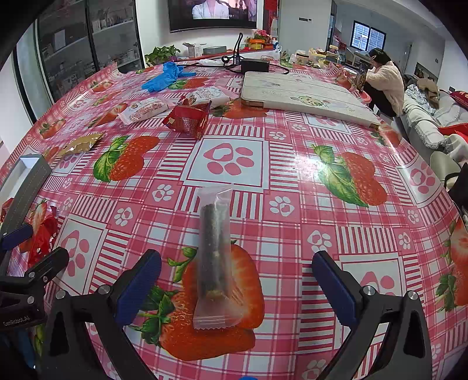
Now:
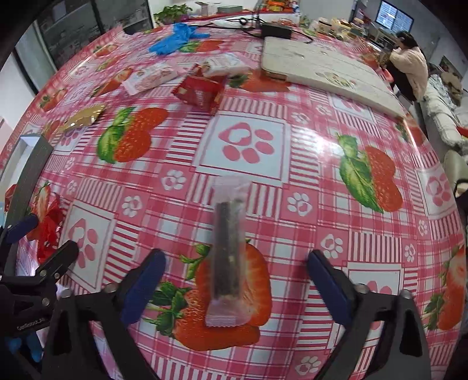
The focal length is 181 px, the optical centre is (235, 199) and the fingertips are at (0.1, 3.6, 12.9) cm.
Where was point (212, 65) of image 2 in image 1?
[197, 97]
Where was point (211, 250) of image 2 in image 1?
[198, 252]
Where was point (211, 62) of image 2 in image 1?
[197, 95]
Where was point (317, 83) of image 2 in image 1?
[291, 106]
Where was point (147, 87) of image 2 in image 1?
[140, 118]
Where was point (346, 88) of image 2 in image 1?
[319, 107]
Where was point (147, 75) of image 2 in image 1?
[140, 108]
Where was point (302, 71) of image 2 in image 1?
[277, 98]
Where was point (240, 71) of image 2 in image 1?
[223, 102]
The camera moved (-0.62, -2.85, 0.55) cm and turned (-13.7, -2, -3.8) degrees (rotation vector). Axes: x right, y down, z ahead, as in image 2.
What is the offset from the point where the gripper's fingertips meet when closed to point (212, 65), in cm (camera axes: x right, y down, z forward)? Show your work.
Match in image 1: (197, 97)
Lens distortion: too large to triangulate
Depth by eye ≈ 17.3 cm
Right of the camera ≈ -2.9 cm
Down from the camera ≈ -16.3 cm
Offset = (right, down, depth) - fingertips = (-2.9, -16.3, 17.3) - (0.1, 3.6, 12.9) = (-3.0, -19.9, 4.4) cm
Between the fingers? no
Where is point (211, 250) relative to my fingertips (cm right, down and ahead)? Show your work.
Match in image 1: (198, 252)
Lens distortion: small
With the camera's turn undone = (198, 252) rotated by (13.7, 2, 3.8) degrees = (204, 205)
Disparity in y = 205 - 250 = -45 px
Pixels from centre = 205 - 199 = 6 px
Depth = (focal length * move down - pixels from centre * move ahead) / disparity = (181 * (-2.85) - 6 * 0.55) / (-45) = (-515.85 - 3.3) / (-45) = -519.15 / (-45) = 11.5 cm
Right of the camera = (x - centre x) * depth / focal length = (211 - 235) * 11.5 / 181 = -1.5 cm
Down from the camera = (y - centre y) * depth / focal length = (250 - 199) * 11.5 / 181 = 3.2 cm
Offset = (right, down, depth) - fingertips = (-1.5, 3.2, 11.5) - (0.1, 3.6, 12.9) = (-1.6, -0.4, -1.4) cm
Between the fingers? yes
